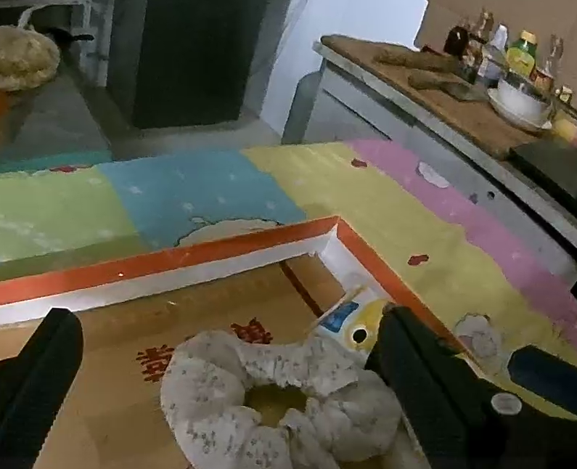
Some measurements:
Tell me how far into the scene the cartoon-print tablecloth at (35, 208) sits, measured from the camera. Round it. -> 0.27 metres
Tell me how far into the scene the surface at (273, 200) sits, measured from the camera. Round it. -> 0.36 metres
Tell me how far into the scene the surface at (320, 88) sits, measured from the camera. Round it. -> 1.19 metres
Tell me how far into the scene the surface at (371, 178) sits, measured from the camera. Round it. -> 0.43 metres
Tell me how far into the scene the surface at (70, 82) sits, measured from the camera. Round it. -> 1.02 metres
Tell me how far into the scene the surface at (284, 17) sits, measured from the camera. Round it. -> 1.97 metres
